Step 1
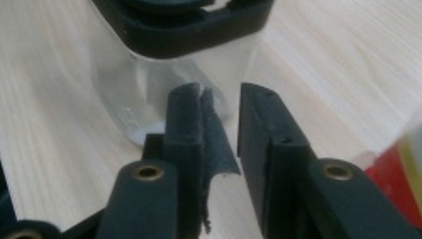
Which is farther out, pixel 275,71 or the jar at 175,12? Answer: That's pixel 275,71.
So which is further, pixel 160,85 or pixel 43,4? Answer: Pixel 43,4 sits farther back.
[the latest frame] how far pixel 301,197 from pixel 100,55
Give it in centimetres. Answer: About 13.1 cm apart.
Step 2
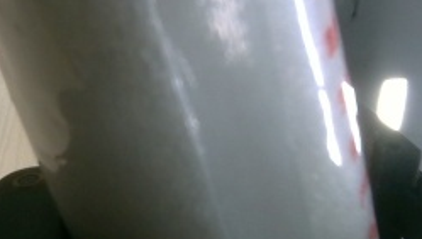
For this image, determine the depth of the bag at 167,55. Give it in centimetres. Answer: That's 5.1 cm.
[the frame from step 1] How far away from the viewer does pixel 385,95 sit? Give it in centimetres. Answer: It's about 26.2 cm away.
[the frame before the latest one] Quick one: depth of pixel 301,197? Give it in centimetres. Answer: About 7.4 cm from the camera.
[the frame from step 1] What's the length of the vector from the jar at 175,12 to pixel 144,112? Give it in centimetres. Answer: It's about 5.8 cm.
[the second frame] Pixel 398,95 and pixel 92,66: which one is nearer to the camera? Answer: Pixel 92,66.
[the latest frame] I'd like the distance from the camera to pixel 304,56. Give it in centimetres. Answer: Roughly 5.8 cm from the viewpoint.
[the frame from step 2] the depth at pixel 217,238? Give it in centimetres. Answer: It's 6.2 cm away.
